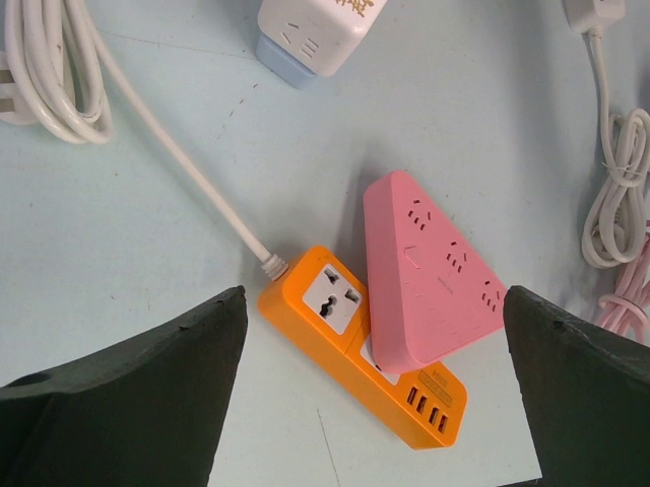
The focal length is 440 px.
### distance from fingertips to the orange socket block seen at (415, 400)?
Around 15.9 cm.

